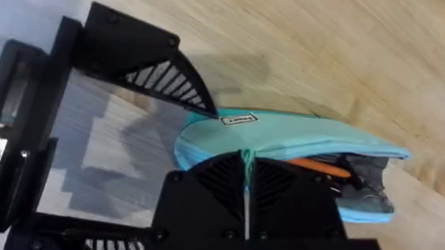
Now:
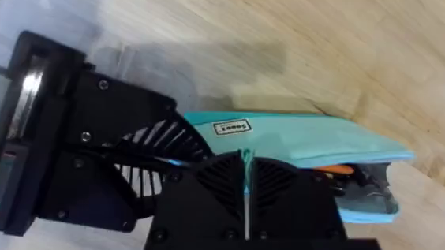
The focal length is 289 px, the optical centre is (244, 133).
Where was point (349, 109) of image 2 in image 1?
[343, 114]
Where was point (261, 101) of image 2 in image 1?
[259, 105]
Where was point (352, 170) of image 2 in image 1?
[348, 174]
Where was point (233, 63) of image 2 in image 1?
[232, 68]
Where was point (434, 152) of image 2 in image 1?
[423, 156]
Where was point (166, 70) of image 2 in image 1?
hidden
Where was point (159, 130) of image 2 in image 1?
moved
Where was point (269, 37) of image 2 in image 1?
[267, 44]
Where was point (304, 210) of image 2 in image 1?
on the gripper
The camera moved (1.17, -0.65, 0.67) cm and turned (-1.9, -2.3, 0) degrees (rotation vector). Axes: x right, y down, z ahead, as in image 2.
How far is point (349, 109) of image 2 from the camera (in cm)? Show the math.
Match in image 1: (343, 114)
Lens distortion: small
With the camera's turn undone = (343, 114) rotated by (1.9, 2.3, 0) degrees = (356, 104)
Disparity in x = 356 - 349 = 7 px, too small to triangulate
Estimated depth: about 34.3 cm
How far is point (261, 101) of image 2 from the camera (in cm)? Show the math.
Match in image 1: (259, 105)
Lens distortion: small
With the camera's turn undone = (259, 105) rotated by (1.9, 2.3, 0) degrees = (271, 95)
Disparity in x = 271 - 261 = 10 px
Pixels from centre = 271 - 244 = 27 px
Depth = (focal length * move right - pixels from centre * move ahead) / disparity = (289 * 1.17 - 27 * 0.67) / 10 = (338.13 - 18.09) / 10 = 320.04 / 10 = 32.0 cm
